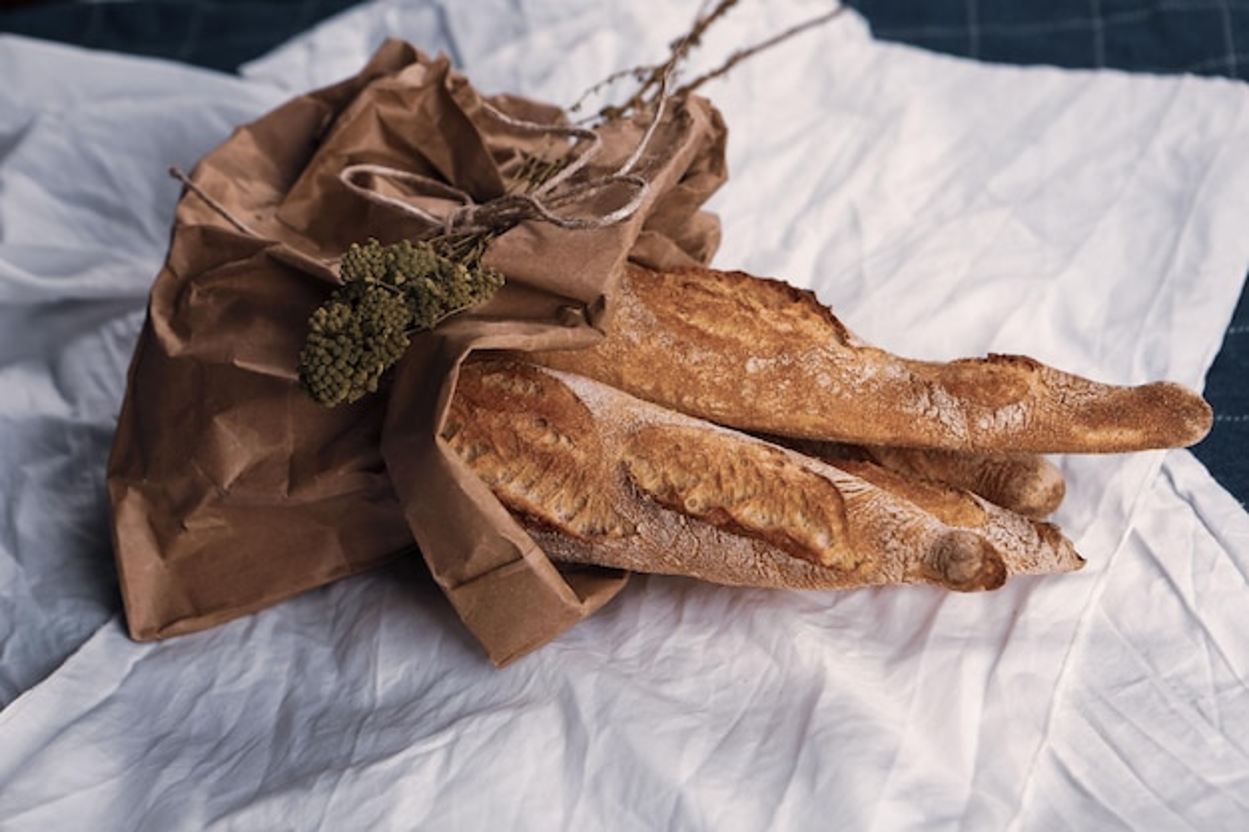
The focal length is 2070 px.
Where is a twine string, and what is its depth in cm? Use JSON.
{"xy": [519, 202], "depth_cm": 87.6}
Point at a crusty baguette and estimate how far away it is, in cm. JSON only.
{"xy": [856, 380], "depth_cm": 87.7}
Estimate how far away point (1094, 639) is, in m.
0.867
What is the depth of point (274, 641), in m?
0.933
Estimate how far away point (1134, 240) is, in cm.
109.5
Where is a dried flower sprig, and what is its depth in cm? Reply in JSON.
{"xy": [388, 312], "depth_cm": 82.6}
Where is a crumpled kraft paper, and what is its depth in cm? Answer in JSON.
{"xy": [378, 455], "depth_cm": 89.5}
